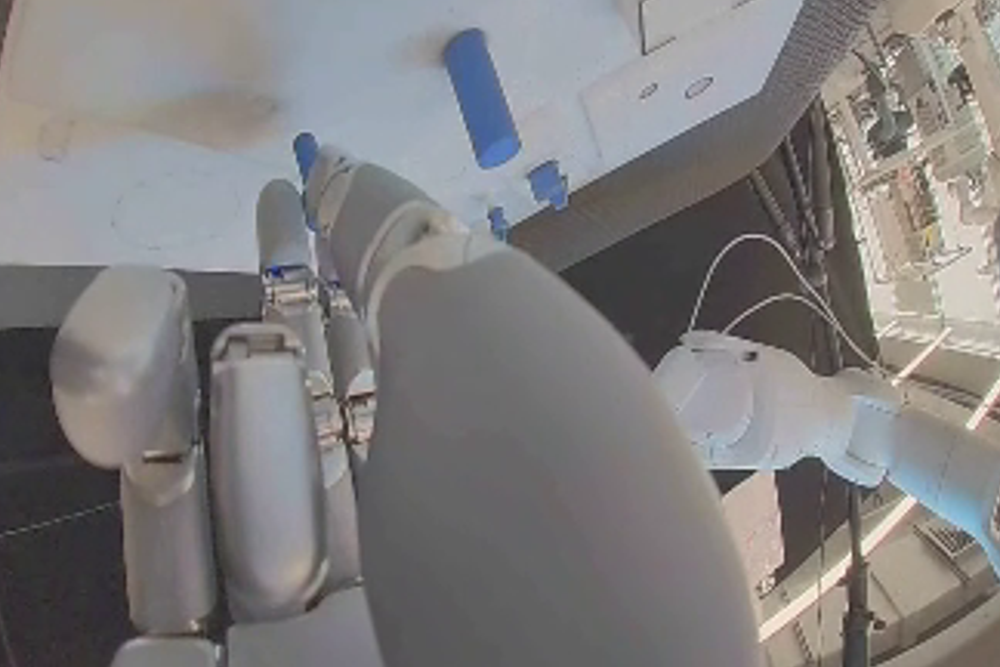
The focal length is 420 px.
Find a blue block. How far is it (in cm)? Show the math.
Pixel: (473, 78)
Edge pixels: (460, 35), (502, 161)
Apparent size = sqrt((502 - 460)^2 + (161 - 35)^2) = 133 px
True size: about 4.1 cm
Distance = focal length * true size / apparent size = 420 * 4.1 / 133 = 12.9 cm
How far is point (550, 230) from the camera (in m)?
0.486
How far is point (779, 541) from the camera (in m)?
1.014
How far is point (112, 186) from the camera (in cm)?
13.8
